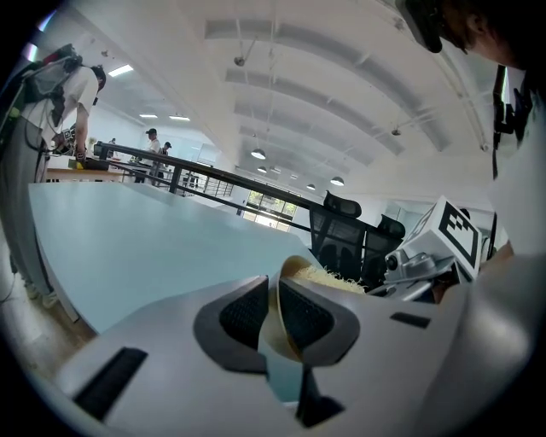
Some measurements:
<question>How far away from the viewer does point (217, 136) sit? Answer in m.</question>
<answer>3.990 meters.</answer>
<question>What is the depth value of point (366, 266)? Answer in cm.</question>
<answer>93.8 centimeters.</answer>
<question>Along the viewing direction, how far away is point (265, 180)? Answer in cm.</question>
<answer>742.6 centimeters.</answer>
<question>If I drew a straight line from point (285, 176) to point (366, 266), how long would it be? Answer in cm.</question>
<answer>645.2 centimeters.</answer>
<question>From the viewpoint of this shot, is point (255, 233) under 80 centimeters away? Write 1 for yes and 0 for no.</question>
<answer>1</answer>
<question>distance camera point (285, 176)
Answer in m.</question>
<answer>6.842 meters.</answer>
